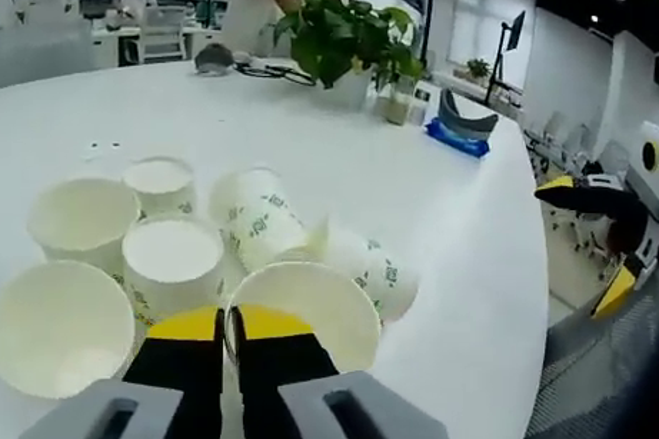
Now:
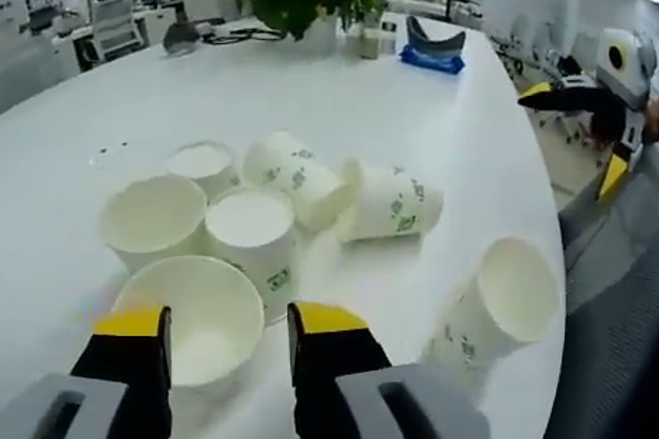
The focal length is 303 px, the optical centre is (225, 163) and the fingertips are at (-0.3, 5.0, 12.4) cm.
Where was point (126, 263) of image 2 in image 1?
[45, 254]
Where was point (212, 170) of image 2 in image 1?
[161, 189]
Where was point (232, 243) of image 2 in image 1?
[136, 268]
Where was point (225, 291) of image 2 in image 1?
[107, 314]
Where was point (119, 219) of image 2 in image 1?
[46, 209]
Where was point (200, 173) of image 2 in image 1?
[148, 189]
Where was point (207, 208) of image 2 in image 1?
[135, 225]
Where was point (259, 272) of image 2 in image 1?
[161, 310]
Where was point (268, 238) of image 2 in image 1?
[178, 278]
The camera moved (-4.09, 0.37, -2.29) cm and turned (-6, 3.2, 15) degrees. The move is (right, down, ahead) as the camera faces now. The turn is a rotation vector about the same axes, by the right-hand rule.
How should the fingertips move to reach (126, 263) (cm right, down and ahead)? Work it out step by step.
Match in image 1: (45, 254)
Lens distortion: too large to triangulate
Estimated depth ≈ 17.9 cm
Right of the camera ≈ -6.3 cm
Down from the camera ≈ 6.4 cm
From the fingertips = (right, down, depth) - fingertips = (-6.3, 6.4, 17.9) - (-0.3, 5.0, 12.4) = (-6.0, 1.4, 5.5) cm
Between the fingers? no
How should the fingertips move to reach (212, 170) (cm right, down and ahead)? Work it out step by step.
Match in image 1: (161, 189)
Lens distortion: small
Corrected for the turn = (161, 189) rotated by (6, -3.2, -15) degrees = (149, 176)
Disparity in x = 149 - 212 = -63 px
Pixels from centre = 149 - 225 = -76 px
Depth = (focal length * move right - pixels from centre * move ahead) / disparity = (303 * (-4.09) - (-76) * (-2.29)) / (-63) = (-1239.27 - 174.04) / (-63) = -1413.31 / (-63) = 22.4 cm
Right of the camera = (x - centre x) * depth / focal length = (212 - 225) * 22.4 / 303 = -1.0 cm
Down from the camera = (y - centre y) * depth / focal length = (170 - 163) * 22.4 / 303 = 0.5 cm
From the fingertips = (right, down, depth) - fingertips = (-1.0, 0.5, 22.4) - (-0.3, 5.0, 12.4) = (-0.7, -4.5, 10.0) cm
Between the fingers? no
